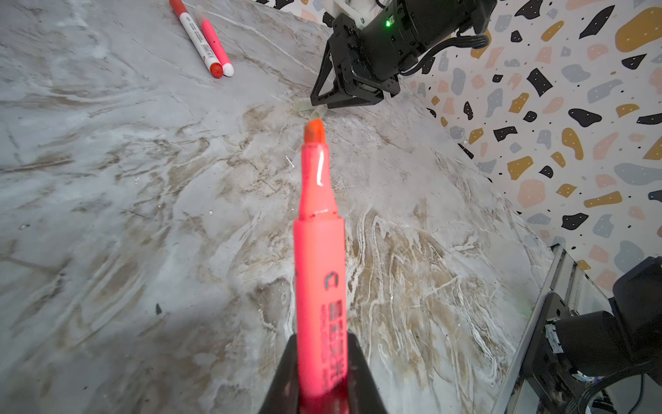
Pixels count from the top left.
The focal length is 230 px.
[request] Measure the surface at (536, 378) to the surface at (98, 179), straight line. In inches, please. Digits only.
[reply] 18.1
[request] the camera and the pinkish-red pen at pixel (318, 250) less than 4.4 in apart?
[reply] Yes.
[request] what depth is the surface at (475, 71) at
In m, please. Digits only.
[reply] 0.576
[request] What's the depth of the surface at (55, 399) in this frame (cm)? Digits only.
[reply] 11.4
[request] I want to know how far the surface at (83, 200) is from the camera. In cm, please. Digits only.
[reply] 16.2
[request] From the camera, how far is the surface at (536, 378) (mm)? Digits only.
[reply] 261
